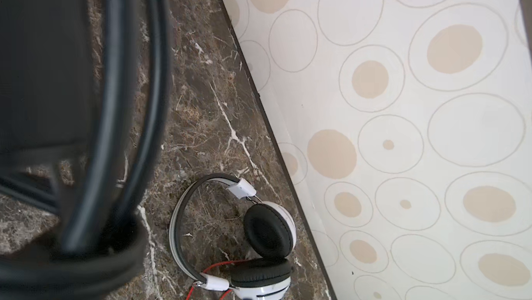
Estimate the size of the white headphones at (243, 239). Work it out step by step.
Real span ≈ 20.4 cm
Opposite edges: (171, 217), (289, 254)
Span in pixels = √((289 - 171)² + (254 - 217)²) = 124 px
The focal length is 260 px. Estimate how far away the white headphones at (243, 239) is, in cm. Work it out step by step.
Distance = focal length × real span / span in pixels = 260 × 20.4 / 124 = 42.8 cm
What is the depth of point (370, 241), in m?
0.563
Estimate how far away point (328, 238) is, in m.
0.638
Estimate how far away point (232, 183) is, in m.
0.450
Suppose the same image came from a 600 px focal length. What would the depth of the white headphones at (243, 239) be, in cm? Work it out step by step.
Distance = focal length × real span / span in pixels = 600 × 20.4 / 124 = 98.7 cm
